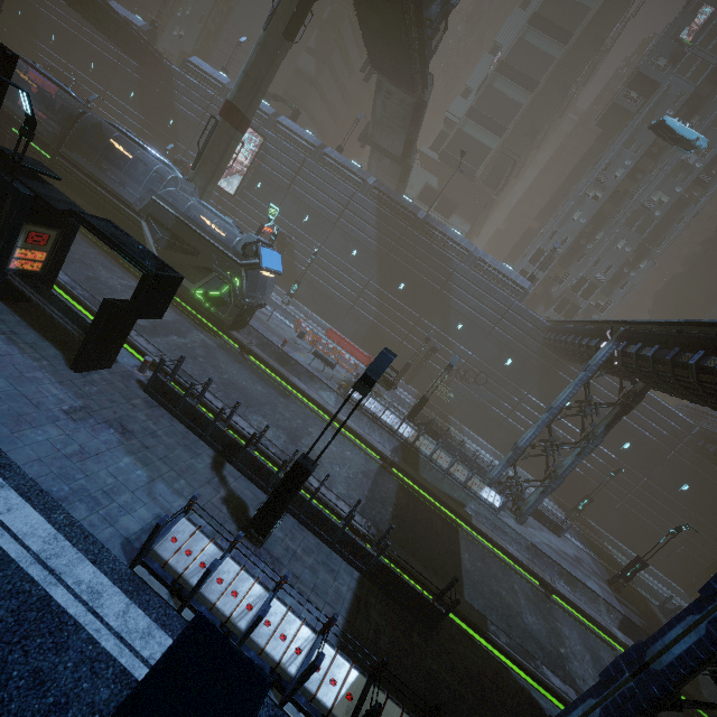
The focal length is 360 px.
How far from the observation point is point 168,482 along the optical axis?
8.75 meters

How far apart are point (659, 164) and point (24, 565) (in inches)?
2344

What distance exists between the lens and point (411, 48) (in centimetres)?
2450

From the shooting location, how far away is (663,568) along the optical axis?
104 feet

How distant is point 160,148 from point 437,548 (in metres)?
45.2

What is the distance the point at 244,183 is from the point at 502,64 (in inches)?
1419

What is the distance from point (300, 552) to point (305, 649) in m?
2.72

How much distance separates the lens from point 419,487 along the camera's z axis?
18875 millimetres

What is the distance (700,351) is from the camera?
12523mm

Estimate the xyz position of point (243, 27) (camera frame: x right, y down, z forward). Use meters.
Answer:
(-14.70, -42.39, 45.91)

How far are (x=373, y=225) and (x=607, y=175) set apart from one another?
2953 centimetres

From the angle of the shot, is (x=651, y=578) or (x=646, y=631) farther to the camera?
(x=651, y=578)

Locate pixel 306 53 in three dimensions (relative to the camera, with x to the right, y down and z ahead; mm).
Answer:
(-6893, -40396, 47438)

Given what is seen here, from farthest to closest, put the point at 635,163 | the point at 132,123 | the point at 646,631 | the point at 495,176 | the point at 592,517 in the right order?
the point at 495,176
the point at 635,163
the point at 132,123
the point at 592,517
the point at 646,631

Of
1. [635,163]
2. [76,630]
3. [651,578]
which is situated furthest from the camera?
[635,163]

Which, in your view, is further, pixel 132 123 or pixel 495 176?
pixel 495 176

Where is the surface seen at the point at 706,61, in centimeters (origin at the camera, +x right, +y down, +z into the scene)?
(3708, -3171, 3822)

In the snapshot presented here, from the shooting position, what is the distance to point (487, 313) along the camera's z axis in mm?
32562

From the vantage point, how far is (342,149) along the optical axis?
36.8 meters

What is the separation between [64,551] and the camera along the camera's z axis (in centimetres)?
625

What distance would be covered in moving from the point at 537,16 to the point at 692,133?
28387mm

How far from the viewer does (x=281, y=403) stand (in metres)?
18.2

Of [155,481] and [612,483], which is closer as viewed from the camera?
[155,481]
